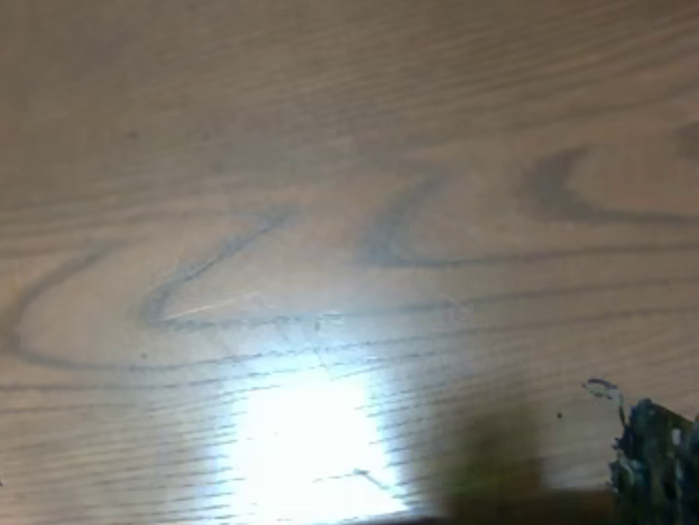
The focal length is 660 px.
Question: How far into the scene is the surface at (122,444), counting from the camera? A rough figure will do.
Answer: about 40 cm

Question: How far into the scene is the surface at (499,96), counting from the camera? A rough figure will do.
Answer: about 36 cm

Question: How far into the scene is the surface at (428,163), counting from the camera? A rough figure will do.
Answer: about 36 cm

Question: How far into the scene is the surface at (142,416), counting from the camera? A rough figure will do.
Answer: about 39 cm

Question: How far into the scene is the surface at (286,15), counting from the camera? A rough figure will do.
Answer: about 36 cm

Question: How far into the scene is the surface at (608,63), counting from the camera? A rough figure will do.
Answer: about 35 cm

